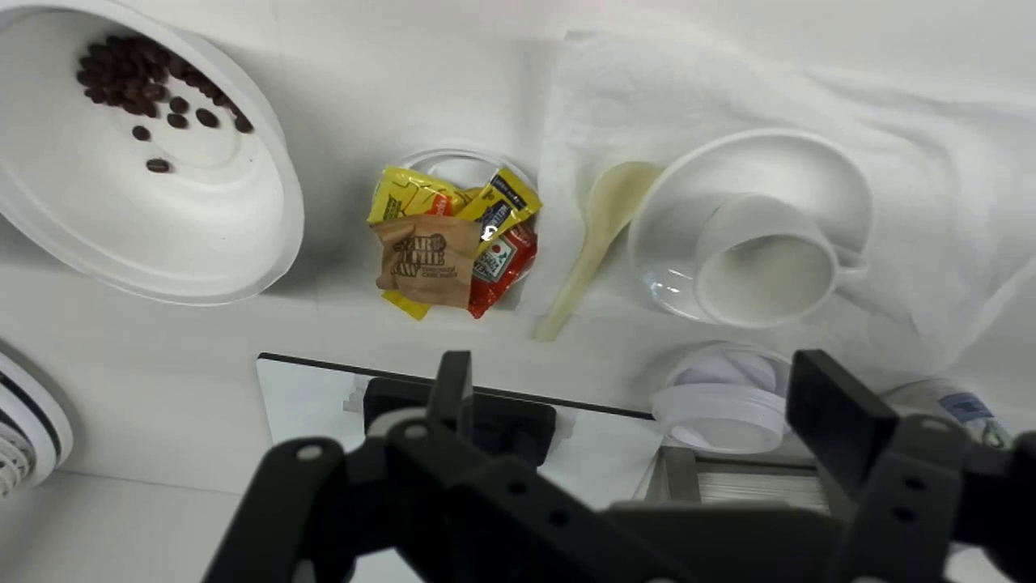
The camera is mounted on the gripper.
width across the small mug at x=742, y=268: 6.4 centimetres
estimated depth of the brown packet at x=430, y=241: 29.4 centimetres
